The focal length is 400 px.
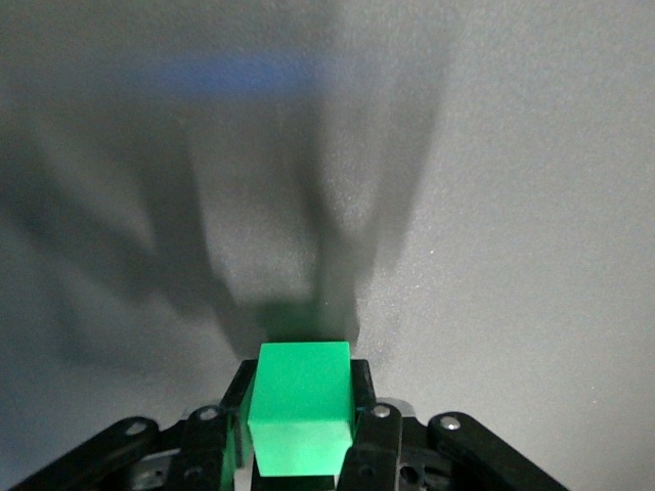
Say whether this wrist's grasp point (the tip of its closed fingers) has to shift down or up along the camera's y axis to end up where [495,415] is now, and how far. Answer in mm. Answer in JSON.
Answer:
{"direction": "down", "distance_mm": 21}

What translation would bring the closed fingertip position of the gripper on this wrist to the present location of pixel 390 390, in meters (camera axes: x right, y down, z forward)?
(0.038, 0.002, 0.017)

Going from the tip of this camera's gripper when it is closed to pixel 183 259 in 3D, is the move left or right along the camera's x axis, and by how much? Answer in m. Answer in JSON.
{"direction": "left", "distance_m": 0.040}

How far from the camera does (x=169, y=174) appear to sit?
118 millimetres

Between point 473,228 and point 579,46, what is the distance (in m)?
0.059

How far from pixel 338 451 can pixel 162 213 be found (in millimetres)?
98

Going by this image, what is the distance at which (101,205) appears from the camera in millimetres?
122

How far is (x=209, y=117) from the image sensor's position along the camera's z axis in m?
0.110

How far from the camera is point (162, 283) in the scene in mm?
140

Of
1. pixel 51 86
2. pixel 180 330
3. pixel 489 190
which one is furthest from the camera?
pixel 180 330

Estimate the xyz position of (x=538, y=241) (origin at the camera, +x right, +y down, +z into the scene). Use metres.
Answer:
(0.074, -0.003, 0.140)

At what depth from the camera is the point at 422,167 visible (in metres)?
0.122

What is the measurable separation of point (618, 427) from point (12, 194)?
0.946 ft

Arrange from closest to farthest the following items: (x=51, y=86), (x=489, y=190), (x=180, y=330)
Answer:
(x=51, y=86)
(x=489, y=190)
(x=180, y=330)

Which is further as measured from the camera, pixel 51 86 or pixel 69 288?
pixel 69 288

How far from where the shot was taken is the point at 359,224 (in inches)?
5.18

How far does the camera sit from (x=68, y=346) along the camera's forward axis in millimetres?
154

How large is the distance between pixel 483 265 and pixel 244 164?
0.299 feet

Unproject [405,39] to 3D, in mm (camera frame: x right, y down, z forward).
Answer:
(19, -54, 102)

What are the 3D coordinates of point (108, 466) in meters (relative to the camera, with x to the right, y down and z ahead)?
(-0.054, 0.053, 0.096)

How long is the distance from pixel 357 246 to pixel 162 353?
3.60 inches

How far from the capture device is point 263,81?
10.6 centimetres

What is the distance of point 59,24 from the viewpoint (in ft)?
0.313

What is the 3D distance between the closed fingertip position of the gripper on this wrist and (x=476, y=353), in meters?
0.076

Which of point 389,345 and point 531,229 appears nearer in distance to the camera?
point 531,229

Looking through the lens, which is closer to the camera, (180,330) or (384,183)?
(384,183)

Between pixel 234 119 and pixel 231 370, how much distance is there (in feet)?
0.346
